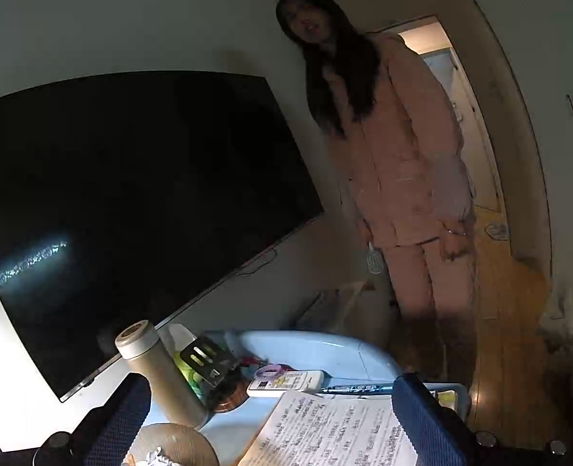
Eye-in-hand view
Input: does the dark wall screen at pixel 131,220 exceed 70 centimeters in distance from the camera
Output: No
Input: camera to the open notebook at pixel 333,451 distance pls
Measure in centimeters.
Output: ~26.7 centimeters
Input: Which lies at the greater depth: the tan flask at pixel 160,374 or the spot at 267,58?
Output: The spot at 267,58
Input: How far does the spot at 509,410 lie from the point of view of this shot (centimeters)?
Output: ~82.0 centimeters
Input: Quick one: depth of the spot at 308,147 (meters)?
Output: ~1.200 meters
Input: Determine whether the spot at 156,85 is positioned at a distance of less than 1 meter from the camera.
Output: Yes
